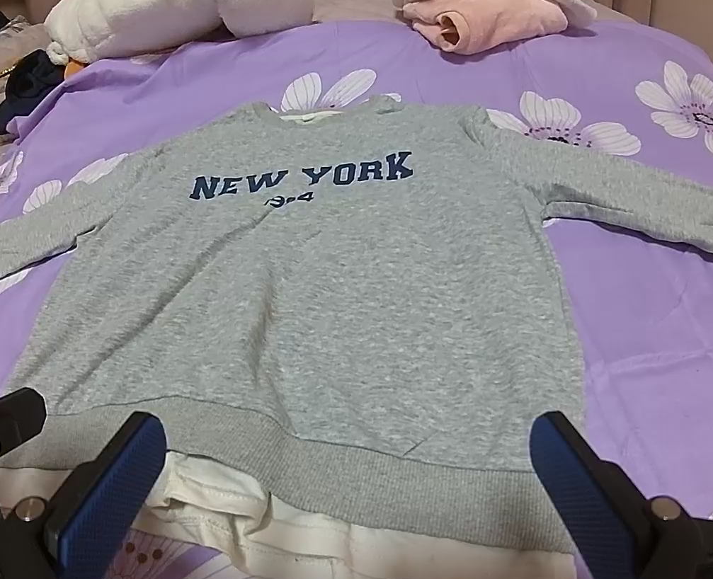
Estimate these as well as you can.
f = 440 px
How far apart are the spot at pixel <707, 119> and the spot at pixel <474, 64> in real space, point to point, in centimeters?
roughly 37.9 cm
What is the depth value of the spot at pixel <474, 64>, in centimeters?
The spot at pixel <474, 64> sits about 52.1 cm away.
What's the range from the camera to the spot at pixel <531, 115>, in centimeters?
Looks like 45.8 cm.
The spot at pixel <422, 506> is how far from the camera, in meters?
I'd estimate 0.185 m.
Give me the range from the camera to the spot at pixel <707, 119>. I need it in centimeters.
Its depth is about 45.6 cm.
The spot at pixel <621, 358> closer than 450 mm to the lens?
yes
